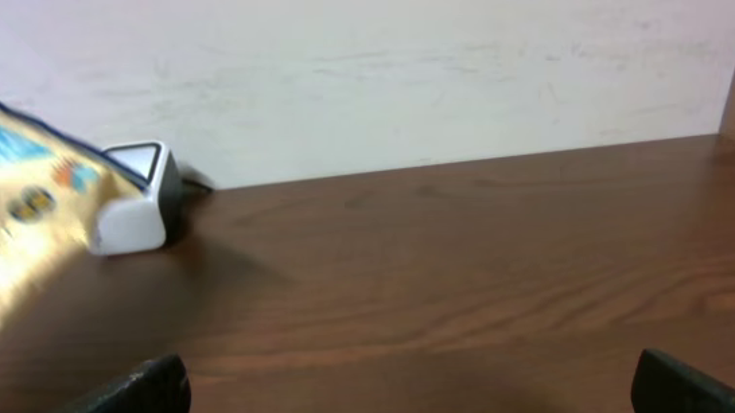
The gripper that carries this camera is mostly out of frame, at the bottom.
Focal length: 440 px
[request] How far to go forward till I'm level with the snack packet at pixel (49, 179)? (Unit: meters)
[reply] 0.137 meters
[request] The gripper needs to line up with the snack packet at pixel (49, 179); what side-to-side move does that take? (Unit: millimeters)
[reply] 180 millimeters to the left
